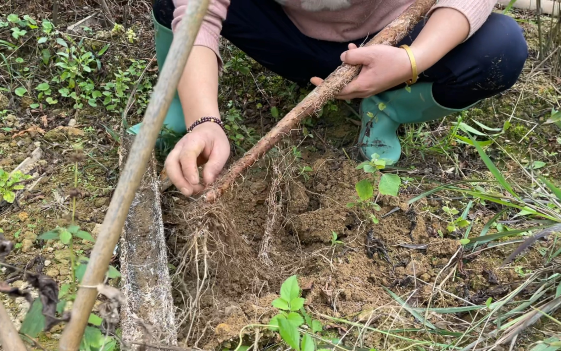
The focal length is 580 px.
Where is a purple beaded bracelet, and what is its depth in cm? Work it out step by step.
Position in the image: (206, 120)
Edge pixels: (187, 128), (221, 121)
Span in pixels = √((221 − 187)² + (128 − 121)²) = 35 px
Real span ≈ 5.5 cm
Depth = focal length × real span / span in pixels = 580 × 5.5 / 35 = 91.1 cm
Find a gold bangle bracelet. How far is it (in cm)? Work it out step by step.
Position in the image: (412, 64)
Edge pixels: (407, 45), (414, 83)
Span in pixels = √((414 − 407)² + (83 − 45)²) = 39 px
Real span ≈ 6.2 cm
Depth = focal length × real span / span in pixels = 580 × 6.2 / 39 = 92.2 cm
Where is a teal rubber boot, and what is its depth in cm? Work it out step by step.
Position in the image: (160, 57)
Edge pixels: (153, 13), (169, 129)
Span in pixels = √((169 − 153)² + (129 − 13)²) = 117 px
Real span ≈ 22.8 cm
Depth = focal length × real span / span in pixels = 580 × 22.8 / 117 = 113.0 cm
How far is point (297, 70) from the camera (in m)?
1.164
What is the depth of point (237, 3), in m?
1.091
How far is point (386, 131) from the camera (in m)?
1.134
